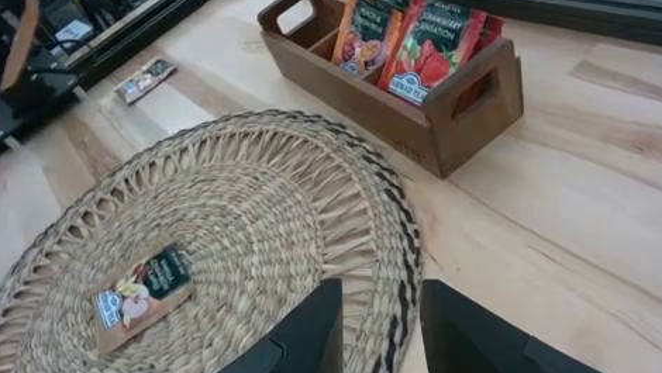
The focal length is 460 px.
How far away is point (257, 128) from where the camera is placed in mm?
416

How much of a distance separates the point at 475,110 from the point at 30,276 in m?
0.389

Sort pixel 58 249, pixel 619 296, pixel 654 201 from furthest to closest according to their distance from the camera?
pixel 58 249 → pixel 654 201 → pixel 619 296

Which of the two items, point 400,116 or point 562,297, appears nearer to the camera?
point 562,297

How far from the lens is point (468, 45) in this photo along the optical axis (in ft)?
0.909

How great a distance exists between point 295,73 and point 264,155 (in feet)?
0.324

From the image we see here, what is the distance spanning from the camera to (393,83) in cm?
31.8

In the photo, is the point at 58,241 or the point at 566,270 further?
the point at 58,241

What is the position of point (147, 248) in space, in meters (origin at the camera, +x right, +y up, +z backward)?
(-0.145, -0.049, -0.360)

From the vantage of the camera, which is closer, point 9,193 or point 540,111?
point 540,111

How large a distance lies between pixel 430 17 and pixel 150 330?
277mm

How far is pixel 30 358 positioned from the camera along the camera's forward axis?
0.328 meters

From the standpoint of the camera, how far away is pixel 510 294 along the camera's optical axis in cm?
23.0

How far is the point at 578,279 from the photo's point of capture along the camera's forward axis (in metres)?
0.222

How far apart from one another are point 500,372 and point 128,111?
57.4cm

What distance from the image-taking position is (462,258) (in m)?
0.255

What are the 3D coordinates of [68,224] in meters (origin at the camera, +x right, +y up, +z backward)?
(-0.246, -0.036, -0.429)

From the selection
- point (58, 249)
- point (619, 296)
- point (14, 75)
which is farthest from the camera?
point (14, 75)

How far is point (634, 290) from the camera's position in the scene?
20.9cm

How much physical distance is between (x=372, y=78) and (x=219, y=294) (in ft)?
0.610

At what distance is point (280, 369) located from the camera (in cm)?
6.3

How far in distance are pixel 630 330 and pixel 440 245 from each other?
0.336ft

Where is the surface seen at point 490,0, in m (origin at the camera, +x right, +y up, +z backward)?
(0.141, 0.163, -0.409)
